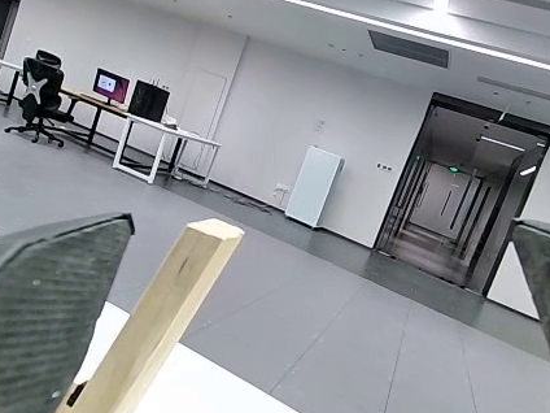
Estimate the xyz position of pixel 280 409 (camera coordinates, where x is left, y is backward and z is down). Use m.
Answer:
(-0.008, -0.448, 0.226)

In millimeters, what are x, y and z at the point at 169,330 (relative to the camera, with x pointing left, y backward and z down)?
(48, -191, 57)

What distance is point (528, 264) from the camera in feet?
0.26

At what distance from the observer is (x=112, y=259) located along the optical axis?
9.2 centimetres

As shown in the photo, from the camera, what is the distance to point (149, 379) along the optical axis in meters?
0.21

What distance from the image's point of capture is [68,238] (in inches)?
2.98

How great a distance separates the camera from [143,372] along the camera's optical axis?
0.19 m

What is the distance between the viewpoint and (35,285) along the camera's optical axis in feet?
0.22

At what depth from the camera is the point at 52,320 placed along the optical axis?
72 millimetres

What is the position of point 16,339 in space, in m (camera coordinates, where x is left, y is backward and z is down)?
(0.038, -0.064, 0.020)

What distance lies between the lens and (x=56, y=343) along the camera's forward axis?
0.243 ft

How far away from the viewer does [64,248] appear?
7.5cm
